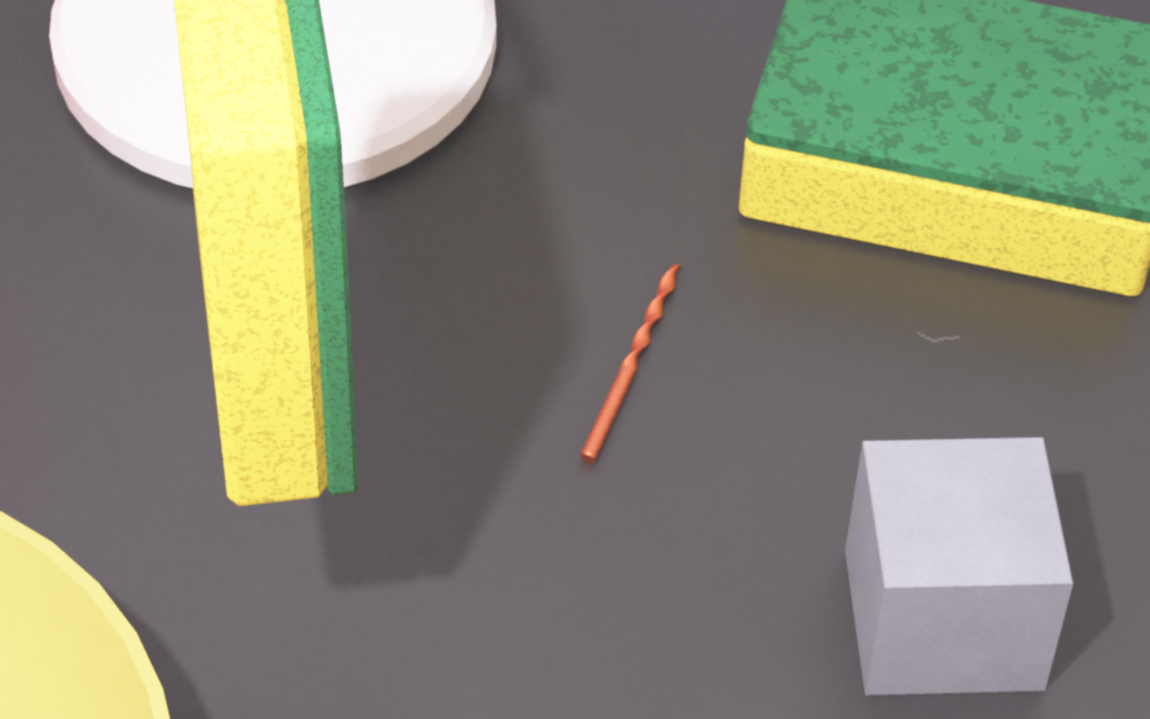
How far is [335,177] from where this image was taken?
1.614ft

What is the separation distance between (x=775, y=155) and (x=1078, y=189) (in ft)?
0.247

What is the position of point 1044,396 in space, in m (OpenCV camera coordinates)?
(0.115, 0.009, 0.695)

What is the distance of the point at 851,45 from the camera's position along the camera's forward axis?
0.728m

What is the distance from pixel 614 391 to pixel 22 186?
167mm

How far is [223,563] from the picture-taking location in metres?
0.655

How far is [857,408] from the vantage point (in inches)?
27.20

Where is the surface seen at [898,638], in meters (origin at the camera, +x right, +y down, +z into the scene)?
(0.071, 0.061, 0.619)

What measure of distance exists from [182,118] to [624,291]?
4.86 inches

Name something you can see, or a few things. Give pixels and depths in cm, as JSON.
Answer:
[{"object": "cube", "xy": [956, 565], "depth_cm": 60.9}]

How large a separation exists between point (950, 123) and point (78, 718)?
0.875 feet

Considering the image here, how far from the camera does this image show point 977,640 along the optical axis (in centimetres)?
62.1

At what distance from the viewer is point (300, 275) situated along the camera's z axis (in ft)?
1.670

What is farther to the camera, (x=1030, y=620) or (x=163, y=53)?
(x=163, y=53)

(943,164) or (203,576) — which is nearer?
(203,576)

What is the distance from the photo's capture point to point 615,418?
0.687 m

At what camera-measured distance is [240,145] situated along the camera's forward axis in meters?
0.484

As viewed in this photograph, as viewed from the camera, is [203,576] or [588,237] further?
[588,237]
